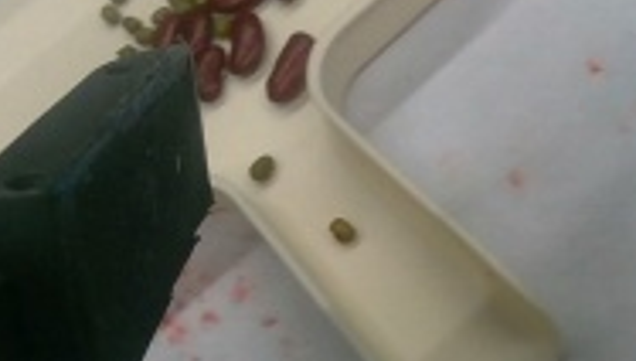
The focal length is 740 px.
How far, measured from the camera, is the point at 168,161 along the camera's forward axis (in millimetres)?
99

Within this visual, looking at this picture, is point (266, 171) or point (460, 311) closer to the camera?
point (460, 311)

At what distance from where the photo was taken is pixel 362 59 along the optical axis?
0.16 metres

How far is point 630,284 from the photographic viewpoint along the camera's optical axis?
127 mm

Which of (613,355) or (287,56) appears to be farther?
(287,56)

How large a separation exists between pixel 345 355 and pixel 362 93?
0.06 meters

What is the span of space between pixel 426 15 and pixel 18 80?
0.11 m

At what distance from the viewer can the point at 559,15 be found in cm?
15.3

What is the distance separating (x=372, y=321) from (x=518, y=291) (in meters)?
0.03

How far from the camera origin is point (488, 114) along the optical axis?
15.0 cm

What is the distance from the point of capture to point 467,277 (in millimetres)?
139

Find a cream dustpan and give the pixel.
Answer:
(389, 243)

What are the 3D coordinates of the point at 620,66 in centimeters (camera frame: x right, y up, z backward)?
(6.2, 2.3, -14.3)

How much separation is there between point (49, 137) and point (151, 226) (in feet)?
0.05

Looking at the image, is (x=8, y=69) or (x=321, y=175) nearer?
(x=321, y=175)

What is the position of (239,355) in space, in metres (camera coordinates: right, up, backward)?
(-0.014, -0.034, -0.149)

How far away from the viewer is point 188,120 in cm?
10.6

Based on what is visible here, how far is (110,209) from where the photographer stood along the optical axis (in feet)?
0.27
